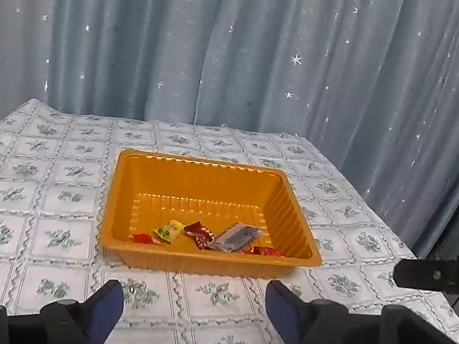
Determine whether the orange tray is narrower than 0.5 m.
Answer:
Yes
